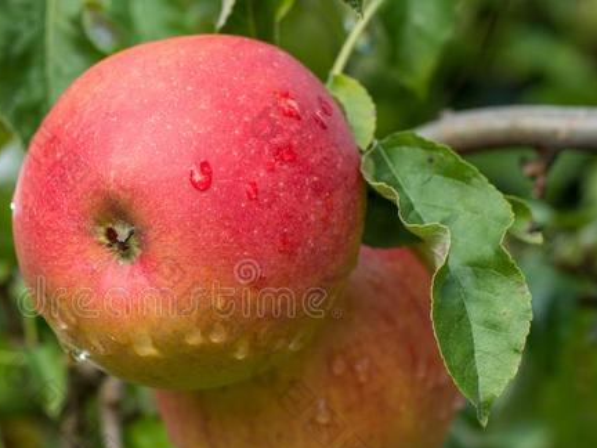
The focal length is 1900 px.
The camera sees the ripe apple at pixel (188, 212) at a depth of 0.401 m.
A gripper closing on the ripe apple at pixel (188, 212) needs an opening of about 0.078 m.
